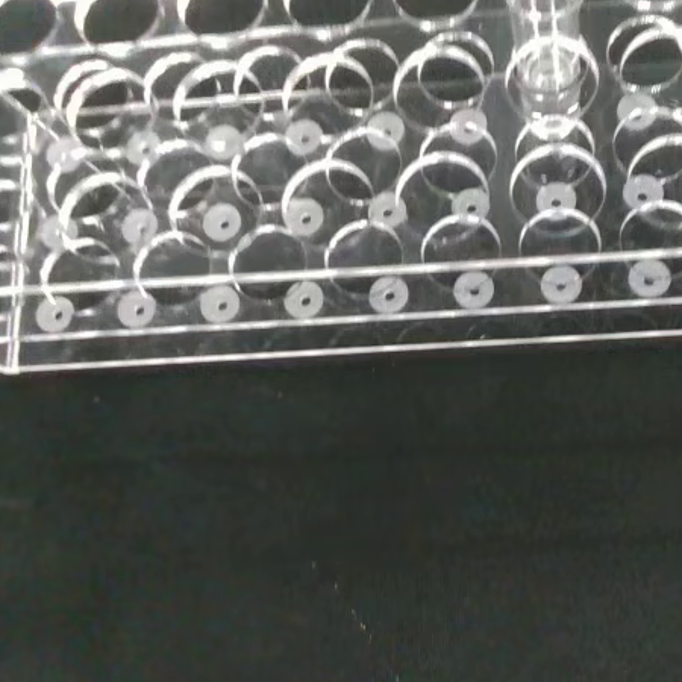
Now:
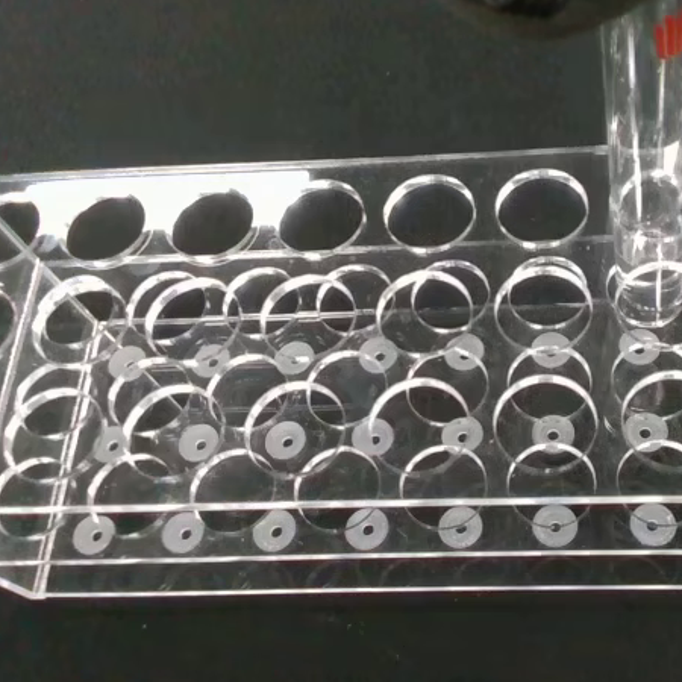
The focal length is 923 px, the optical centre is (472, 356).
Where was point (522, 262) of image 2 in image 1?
[422, 40]
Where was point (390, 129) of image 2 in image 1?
out of view
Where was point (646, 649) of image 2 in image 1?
[553, 390]
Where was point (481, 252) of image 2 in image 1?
[381, 31]
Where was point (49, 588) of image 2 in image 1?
[21, 363]
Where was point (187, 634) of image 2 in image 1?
[152, 396]
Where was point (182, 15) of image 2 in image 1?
out of view
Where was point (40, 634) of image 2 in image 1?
[20, 402]
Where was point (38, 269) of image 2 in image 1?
out of view
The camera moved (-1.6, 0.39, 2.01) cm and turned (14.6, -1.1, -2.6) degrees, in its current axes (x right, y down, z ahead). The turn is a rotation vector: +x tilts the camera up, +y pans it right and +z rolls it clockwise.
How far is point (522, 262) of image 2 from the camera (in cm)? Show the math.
Same point in image 1: (422, 40)
Lens distortion: small
With the camera's turn undone = (422, 40) rotated by (-14.6, 1.1, 2.6) degrees = (450, 285)
Parallax in x = 450 − 522 = -72 px
Pixels from centre = 450 − 472 = -22 px
Depth = (focal length × move right − pixels from centre × move ahead) / parallax = (923 × (-1.6) − (-22) × 2.01) / (-72) = (-1476.8 − (-44.22)) / (-72) = -1432.58 / (-72) = 19.9 cm
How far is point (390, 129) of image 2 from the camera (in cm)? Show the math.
Same point in image 1: out of view, so can't triangulate
Depth ≈ 29.9 cm
